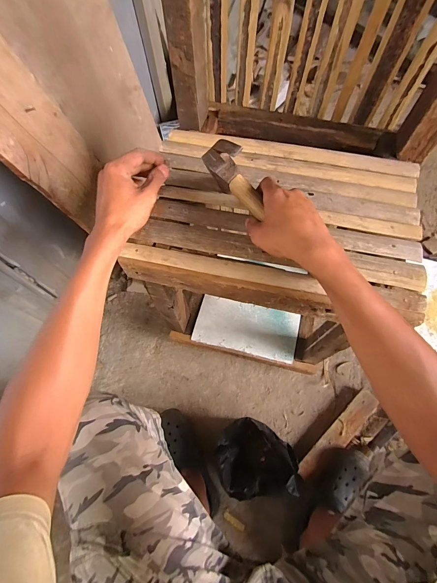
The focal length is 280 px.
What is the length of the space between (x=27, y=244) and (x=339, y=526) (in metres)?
0.88

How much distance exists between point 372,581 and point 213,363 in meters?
0.57

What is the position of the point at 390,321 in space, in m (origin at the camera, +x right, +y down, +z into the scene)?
(0.165, 0.029, 0.272)

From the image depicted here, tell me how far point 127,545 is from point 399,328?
1.350 ft

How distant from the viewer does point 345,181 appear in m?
0.44

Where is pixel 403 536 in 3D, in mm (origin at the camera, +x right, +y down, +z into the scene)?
(248, 329, 382)

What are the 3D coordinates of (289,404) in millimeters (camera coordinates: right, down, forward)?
(202, 322, 817)

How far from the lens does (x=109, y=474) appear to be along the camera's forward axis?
37.6 cm

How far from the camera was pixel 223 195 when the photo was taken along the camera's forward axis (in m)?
0.43

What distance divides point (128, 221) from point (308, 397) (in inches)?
28.23

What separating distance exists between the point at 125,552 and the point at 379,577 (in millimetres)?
336

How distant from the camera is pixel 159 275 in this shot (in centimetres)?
41.2

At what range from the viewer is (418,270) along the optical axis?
1.187 ft

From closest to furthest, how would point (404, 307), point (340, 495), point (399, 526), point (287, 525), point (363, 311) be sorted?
point (363, 311)
point (404, 307)
point (399, 526)
point (340, 495)
point (287, 525)

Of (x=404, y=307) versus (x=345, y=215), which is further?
(x=345, y=215)

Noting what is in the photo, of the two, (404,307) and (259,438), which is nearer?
(404,307)

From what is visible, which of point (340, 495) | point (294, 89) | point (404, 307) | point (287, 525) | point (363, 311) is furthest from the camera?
point (287, 525)

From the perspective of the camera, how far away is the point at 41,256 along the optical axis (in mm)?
747

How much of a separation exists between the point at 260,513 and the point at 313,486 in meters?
0.16

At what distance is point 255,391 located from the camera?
2.741ft

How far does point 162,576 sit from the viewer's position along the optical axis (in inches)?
14.61

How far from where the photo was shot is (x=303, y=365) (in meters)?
0.76

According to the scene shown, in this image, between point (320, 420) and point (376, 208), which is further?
point (320, 420)
